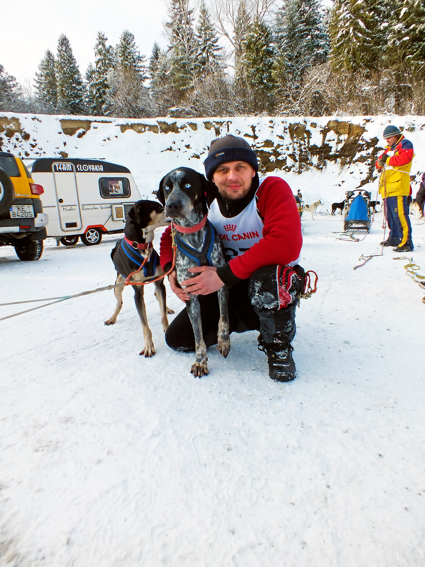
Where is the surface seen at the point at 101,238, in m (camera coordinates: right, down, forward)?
(-3.07, -1.23, 8.38)

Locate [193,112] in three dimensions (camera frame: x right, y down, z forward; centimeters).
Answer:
(-134, -1202, 2134)

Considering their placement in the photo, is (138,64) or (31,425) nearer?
(31,425)

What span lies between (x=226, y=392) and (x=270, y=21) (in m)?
30.5

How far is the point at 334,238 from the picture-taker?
647 centimetres

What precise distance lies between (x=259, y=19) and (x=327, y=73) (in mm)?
7999

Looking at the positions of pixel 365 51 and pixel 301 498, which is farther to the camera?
pixel 365 51

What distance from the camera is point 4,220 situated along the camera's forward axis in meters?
4.77

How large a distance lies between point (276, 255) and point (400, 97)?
20.6 meters

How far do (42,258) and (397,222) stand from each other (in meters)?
6.38

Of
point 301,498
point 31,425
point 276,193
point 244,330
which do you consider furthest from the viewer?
point 244,330

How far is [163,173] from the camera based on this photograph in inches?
571

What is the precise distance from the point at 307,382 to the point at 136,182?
13.7m

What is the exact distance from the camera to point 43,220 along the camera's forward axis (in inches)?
207

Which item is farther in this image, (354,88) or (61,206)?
(354,88)

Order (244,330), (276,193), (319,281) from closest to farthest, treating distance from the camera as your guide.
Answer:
(276,193)
(244,330)
(319,281)

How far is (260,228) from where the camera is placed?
1.78 meters

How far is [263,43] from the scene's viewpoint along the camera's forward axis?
73.2 ft

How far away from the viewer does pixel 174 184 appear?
5.89 ft

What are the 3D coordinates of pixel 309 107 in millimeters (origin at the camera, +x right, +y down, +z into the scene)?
(6315, -11447, 19781)

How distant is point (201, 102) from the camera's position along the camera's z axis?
21.9 meters

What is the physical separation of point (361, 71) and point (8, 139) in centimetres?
2023

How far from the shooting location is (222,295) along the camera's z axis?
1852 mm
